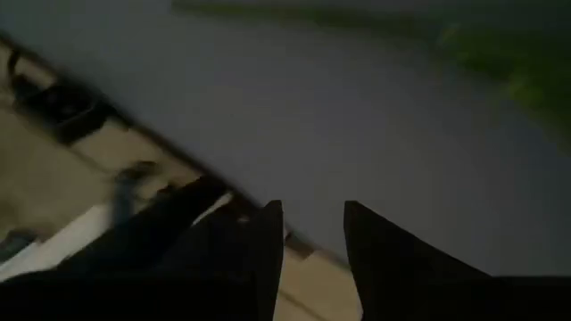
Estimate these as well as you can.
distance from camera to point (391, 95) - 16 centimetres.
point (386, 185) observed depth - 19 centimetres.
distance from camera to point (103, 82) - 26 centimetres.
point (375, 26) observed depth - 14 centimetres.
sensor-to-point (231, 170) distance - 25 centimetres.
